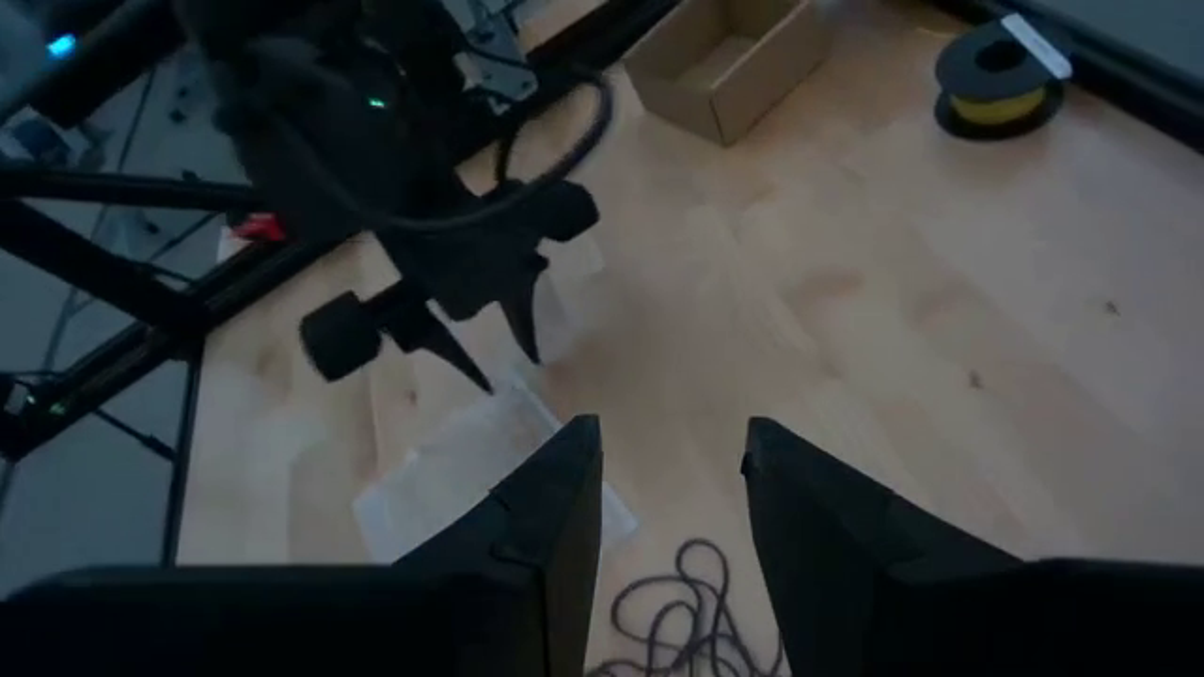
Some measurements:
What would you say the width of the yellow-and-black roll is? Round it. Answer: 7 cm
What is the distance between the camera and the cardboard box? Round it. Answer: 51 cm
